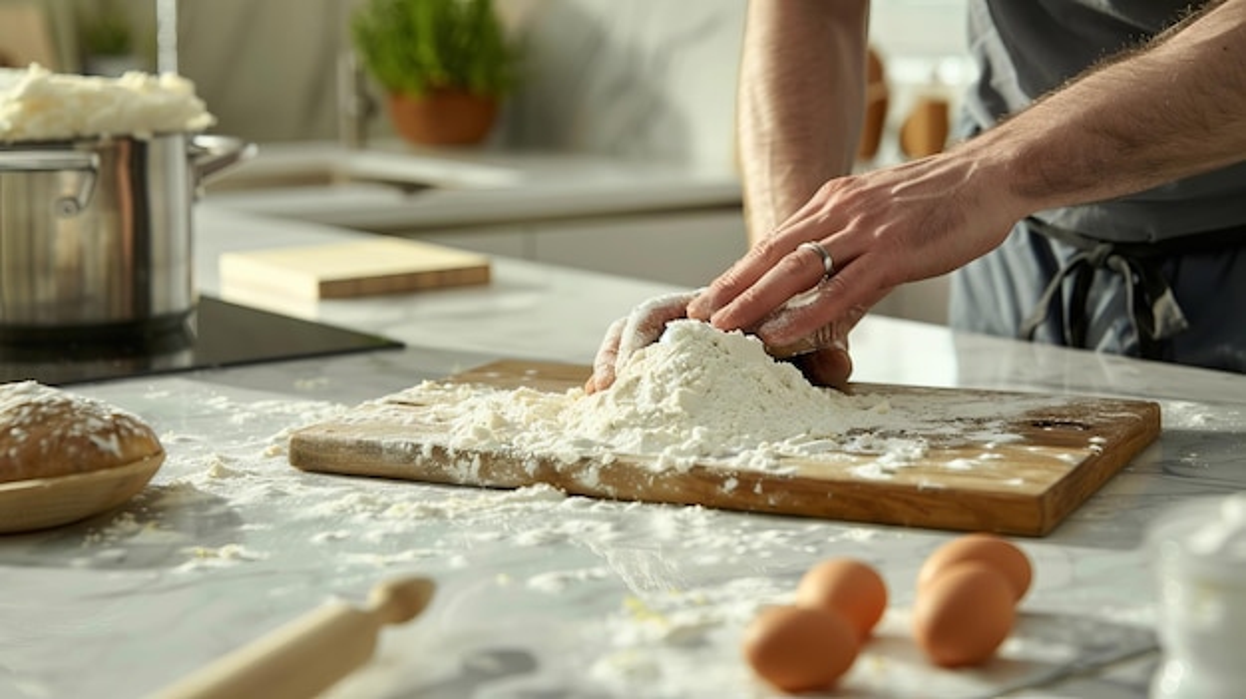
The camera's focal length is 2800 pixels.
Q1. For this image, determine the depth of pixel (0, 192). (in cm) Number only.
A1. 177.5

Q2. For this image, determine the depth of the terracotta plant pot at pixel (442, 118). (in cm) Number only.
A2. 380.4

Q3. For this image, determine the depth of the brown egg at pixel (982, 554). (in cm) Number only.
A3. 122.6

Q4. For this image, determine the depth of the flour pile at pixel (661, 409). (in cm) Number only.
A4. 148.9

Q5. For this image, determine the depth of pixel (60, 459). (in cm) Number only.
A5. 136.3

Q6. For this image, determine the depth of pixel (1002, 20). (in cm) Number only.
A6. 201.0

